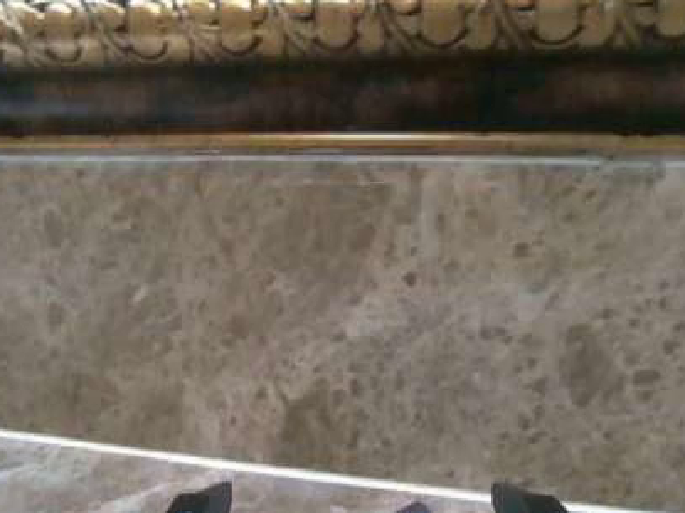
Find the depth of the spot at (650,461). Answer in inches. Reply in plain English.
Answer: The distance between the lens and the spot at (650,461) is 9 inches.
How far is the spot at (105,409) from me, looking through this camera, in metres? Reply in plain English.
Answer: Relative to the camera, the spot at (105,409) sits at a depth of 0.29 metres.
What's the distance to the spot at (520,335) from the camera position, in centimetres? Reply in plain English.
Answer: Along the camera's viewing axis, the spot at (520,335) is 24 centimetres out.
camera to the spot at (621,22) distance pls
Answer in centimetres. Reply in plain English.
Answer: The distance from the camera to the spot at (621,22) is 20 centimetres.
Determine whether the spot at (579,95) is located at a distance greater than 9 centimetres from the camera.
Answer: yes
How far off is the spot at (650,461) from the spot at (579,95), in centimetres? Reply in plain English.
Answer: The spot at (579,95) and the spot at (650,461) are 13 centimetres apart.
